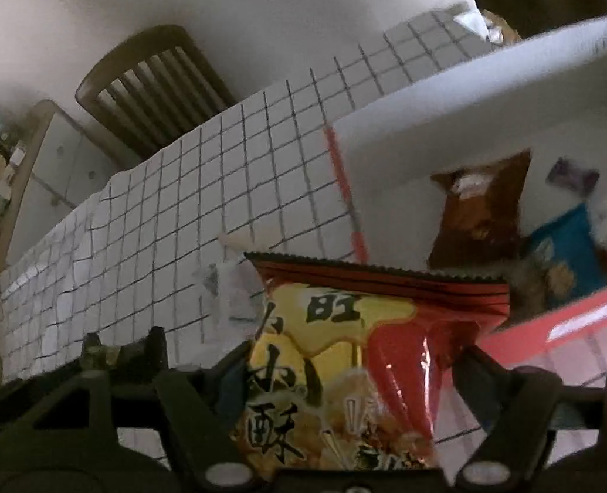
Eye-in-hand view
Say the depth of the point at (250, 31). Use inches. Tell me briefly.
From the lens, the point at (250, 31) is about 45.1 in away.
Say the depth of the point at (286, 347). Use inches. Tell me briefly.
From the lens, the point at (286, 347) is about 4.8 in away.
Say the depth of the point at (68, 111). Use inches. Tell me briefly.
From the lens, the point at (68, 111) is about 47.5 in away.
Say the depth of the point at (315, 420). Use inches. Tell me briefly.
From the lens, the point at (315, 420) is about 4.2 in away.
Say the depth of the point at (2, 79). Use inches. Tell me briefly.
From the lens, the point at (2, 79) is about 41.3 in away.
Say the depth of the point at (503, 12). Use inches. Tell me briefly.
From the lens, the point at (503, 12) is about 61.6 in away.
